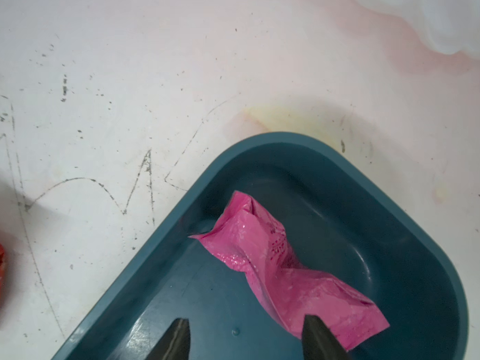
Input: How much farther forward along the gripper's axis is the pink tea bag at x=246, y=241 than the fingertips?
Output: Approx. 1.8in.
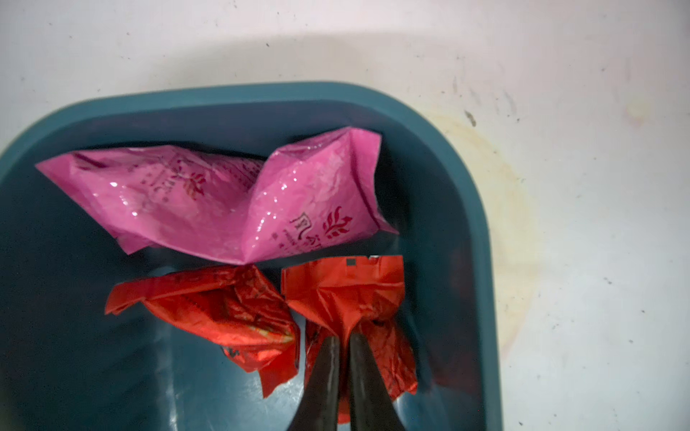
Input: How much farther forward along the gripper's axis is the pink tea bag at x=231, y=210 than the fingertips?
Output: Approx. 0.8in.
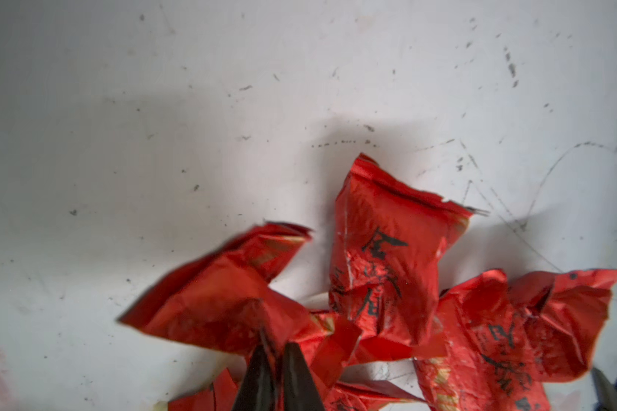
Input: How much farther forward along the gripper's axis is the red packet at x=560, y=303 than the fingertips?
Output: Approx. 1.4in.
